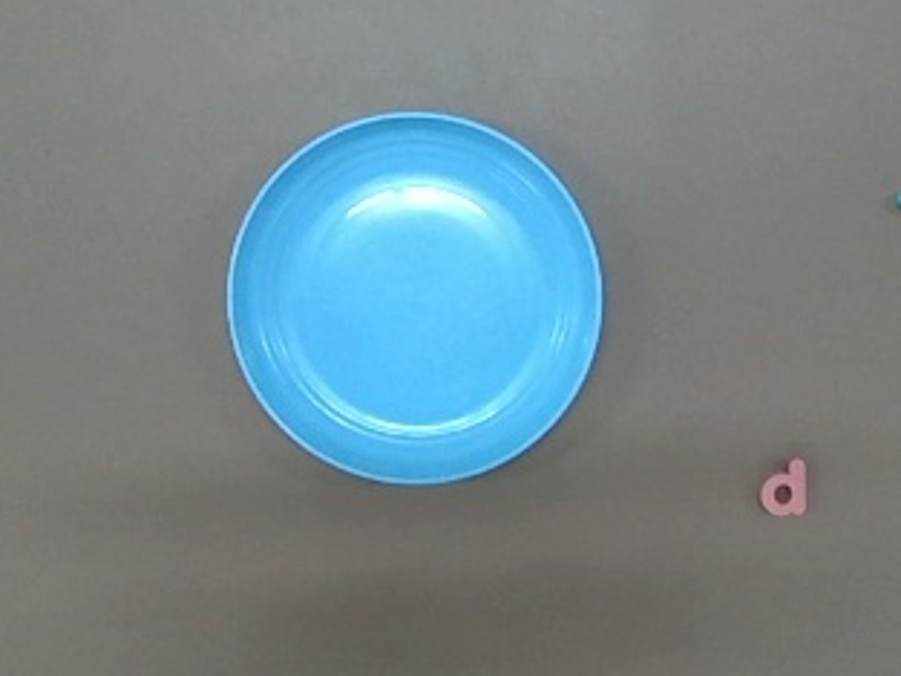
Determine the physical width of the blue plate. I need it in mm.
197 millimetres
